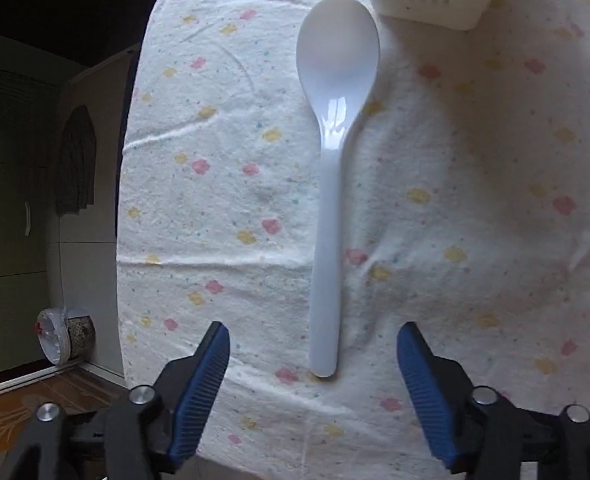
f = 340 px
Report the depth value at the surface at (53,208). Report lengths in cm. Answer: 130.2 cm
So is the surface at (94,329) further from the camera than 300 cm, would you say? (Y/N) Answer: N
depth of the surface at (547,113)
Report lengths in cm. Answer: 10.4 cm
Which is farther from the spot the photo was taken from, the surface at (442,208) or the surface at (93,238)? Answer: The surface at (93,238)
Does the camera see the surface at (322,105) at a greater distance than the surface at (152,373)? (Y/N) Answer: N
